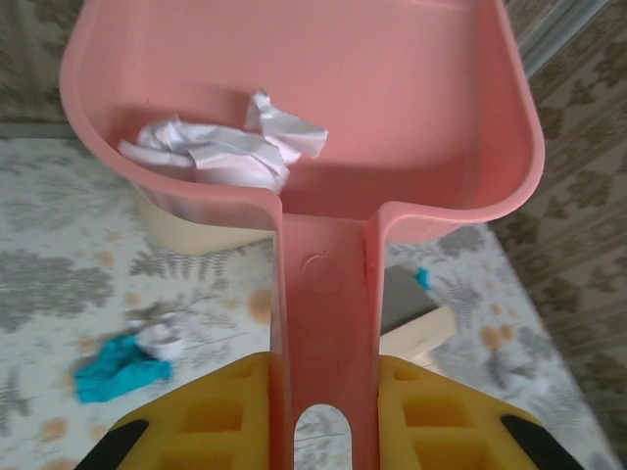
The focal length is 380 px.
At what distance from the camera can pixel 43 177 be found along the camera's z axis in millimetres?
450

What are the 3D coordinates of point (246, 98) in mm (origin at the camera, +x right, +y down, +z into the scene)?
(-25, -49, 135)

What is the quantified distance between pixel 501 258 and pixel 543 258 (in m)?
0.085

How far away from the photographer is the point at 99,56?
0.346ft

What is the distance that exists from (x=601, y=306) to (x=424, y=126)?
2.219 feet

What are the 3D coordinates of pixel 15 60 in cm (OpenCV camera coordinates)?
(-33.8, -19.7, 42.4)

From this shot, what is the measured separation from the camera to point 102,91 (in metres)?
0.108

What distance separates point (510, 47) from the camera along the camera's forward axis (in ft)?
0.443

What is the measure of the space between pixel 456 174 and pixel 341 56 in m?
0.063

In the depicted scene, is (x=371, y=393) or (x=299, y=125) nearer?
(x=371, y=393)

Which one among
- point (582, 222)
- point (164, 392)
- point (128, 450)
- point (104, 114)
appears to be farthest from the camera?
point (582, 222)

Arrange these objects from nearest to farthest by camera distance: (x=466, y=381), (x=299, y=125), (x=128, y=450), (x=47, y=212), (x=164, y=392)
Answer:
(x=128, y=450)
(x=299, y=125)
(x=164, y=392)
(x=47, y=212)
(x=466, y=381)

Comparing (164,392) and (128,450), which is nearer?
(128,450)

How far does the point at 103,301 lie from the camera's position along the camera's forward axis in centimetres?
41.3

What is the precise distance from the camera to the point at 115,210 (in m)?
0.466

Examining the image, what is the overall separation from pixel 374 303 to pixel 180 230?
369mm

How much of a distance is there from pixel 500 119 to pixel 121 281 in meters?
0.422

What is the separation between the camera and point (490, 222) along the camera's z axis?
2.639ft

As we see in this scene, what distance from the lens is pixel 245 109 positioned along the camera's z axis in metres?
0.134

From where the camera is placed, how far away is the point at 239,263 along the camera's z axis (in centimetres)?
49.7

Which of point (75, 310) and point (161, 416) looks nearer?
point (161, 416)

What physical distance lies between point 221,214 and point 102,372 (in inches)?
13.78

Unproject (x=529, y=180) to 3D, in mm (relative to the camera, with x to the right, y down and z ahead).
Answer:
(61, -16, 108)
